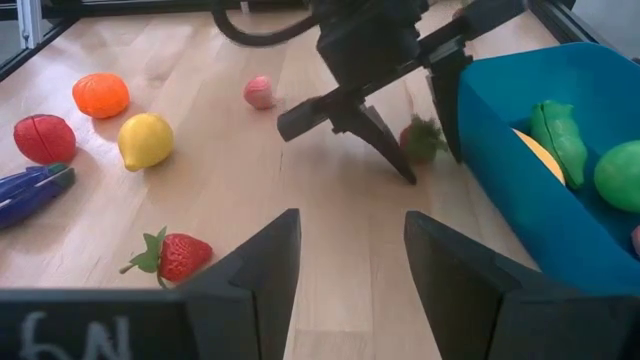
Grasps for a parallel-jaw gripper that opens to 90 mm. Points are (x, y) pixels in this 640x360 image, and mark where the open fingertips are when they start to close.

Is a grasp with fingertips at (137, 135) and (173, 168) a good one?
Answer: Yes

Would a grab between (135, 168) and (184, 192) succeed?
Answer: No

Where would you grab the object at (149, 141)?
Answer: [[110, 155], [195, 142]]

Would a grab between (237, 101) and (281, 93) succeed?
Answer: Yes

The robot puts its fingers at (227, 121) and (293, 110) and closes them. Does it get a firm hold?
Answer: No

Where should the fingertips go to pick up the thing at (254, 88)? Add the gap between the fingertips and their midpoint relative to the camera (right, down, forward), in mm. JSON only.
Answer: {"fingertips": [[239, 106], [280, 94]], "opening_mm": 45, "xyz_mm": [-63, -83, 346]}

